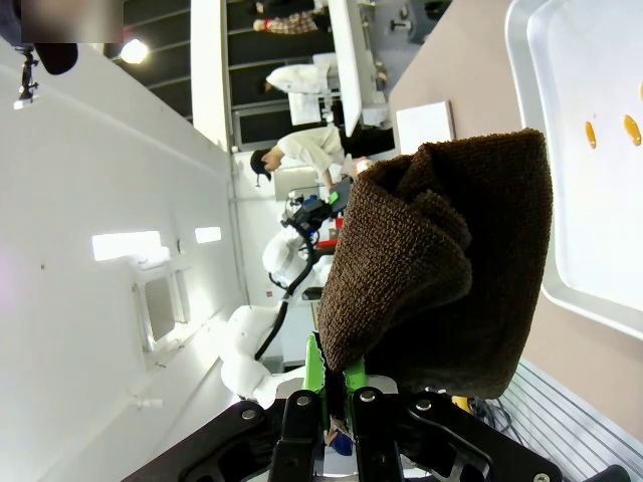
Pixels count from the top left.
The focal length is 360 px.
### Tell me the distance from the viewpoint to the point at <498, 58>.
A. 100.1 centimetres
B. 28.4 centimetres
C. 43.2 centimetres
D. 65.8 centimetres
C

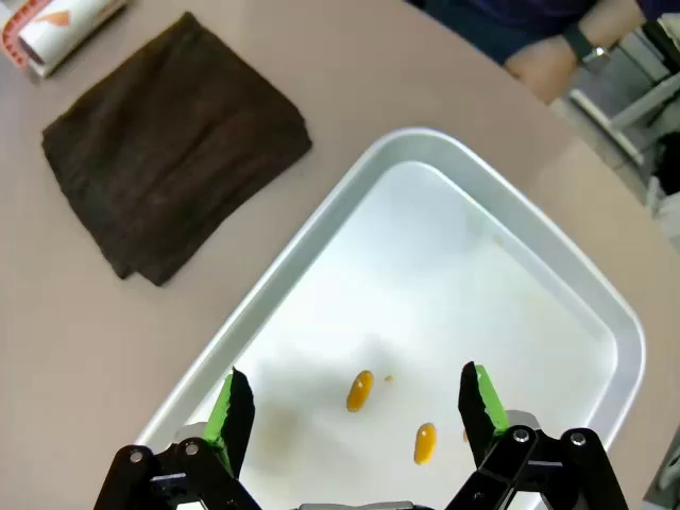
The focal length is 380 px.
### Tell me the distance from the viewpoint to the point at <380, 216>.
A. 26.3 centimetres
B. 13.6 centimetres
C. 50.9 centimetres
A

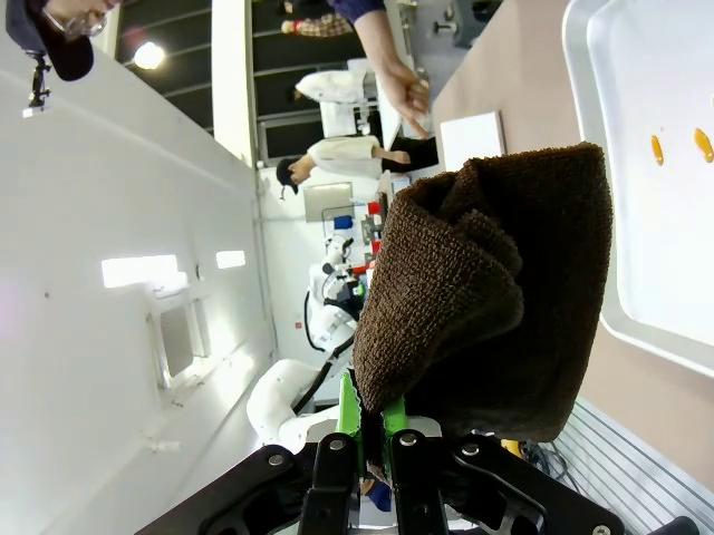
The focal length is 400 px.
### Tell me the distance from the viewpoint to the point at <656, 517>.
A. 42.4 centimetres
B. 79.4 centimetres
A

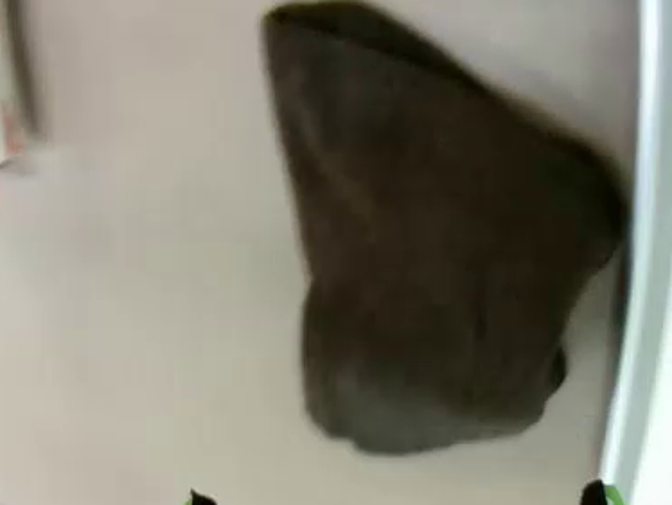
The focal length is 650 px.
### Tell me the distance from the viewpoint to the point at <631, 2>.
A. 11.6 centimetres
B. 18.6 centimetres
B

